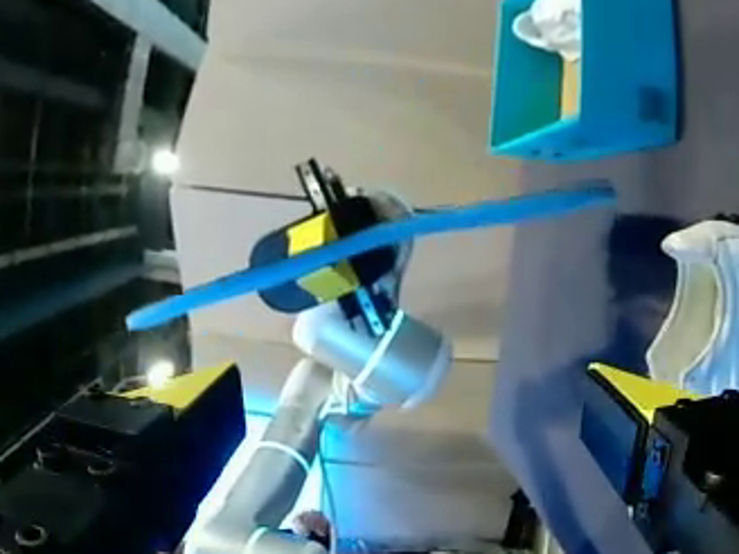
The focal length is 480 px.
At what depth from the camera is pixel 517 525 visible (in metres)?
2.514

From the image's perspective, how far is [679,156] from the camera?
45.6 centimetres

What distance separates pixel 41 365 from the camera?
4399 millimetres

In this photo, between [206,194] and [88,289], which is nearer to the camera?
[206,194]

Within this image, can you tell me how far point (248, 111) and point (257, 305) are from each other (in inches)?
33.35

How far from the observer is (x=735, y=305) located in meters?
0.285

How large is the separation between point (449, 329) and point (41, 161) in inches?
174.00

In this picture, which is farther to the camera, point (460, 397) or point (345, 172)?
point (460, 397)

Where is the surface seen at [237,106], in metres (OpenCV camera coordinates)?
(-0.556, -0.681, 1.815)

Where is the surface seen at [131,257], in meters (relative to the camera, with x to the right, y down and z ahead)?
(-3.115, -0.147, 5.677)

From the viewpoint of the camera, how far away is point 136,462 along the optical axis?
0.071m

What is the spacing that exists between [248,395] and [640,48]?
2.193m

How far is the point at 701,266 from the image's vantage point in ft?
1.106

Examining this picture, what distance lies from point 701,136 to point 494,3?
65.11 inches

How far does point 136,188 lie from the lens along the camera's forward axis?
5.589 metres

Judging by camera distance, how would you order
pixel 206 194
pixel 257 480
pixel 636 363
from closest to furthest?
pixel 636 363
pixel 257 480
pixel 206 194

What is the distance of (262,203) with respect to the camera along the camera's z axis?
1.813m

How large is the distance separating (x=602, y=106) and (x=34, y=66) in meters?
4.975

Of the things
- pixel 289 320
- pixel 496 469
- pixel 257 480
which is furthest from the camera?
pixel 496 469

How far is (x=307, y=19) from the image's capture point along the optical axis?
1.765 m

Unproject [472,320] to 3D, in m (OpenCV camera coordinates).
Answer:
(0.451, 0.201, 2.076)

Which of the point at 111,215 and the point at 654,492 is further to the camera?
the point at 111,215

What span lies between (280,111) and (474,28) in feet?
2.932
